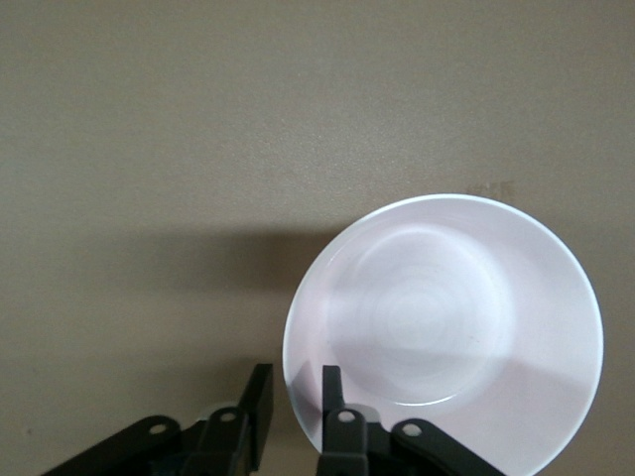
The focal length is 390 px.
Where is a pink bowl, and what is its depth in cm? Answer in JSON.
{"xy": [446, 333], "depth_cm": 18.6}
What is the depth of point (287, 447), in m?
0.196
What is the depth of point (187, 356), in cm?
19.1
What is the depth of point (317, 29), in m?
0.175
